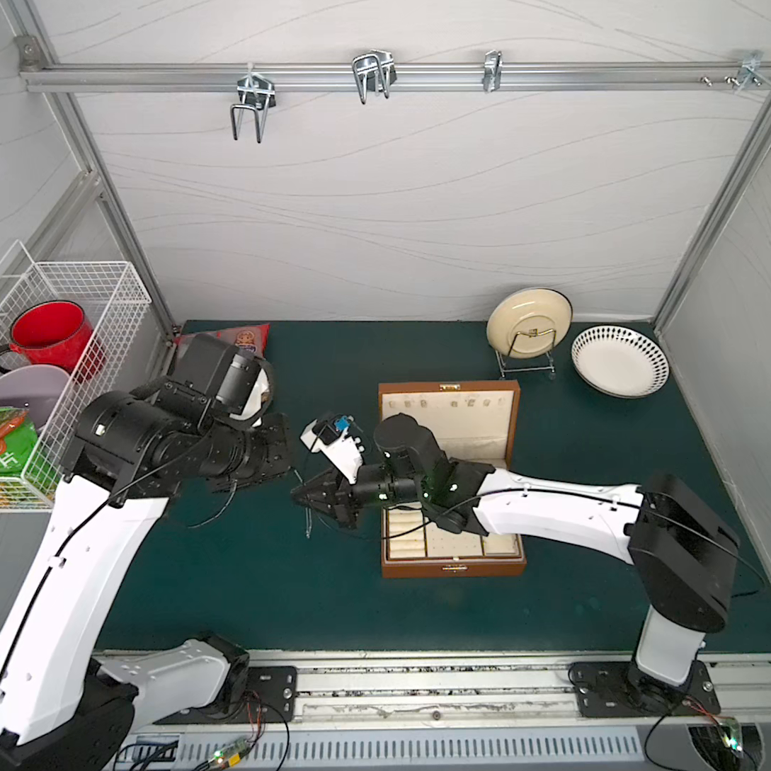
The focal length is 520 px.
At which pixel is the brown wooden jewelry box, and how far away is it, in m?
(486, 418), 0.889 m
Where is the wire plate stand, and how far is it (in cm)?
(530, 351), 108.4 cm
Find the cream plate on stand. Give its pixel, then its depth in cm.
(532, 323), 103.2 cm
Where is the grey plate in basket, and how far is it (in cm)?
(32, 393), 63.2 cm
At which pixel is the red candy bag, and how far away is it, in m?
(253, 338), 1.142 m
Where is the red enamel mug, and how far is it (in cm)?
(58, 332), 66.4 cm
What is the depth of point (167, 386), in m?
0.447
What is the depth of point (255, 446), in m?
0.517
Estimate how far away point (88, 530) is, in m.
0.368
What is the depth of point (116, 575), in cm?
39.3
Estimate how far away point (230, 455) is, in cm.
48.3
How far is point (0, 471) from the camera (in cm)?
56.7
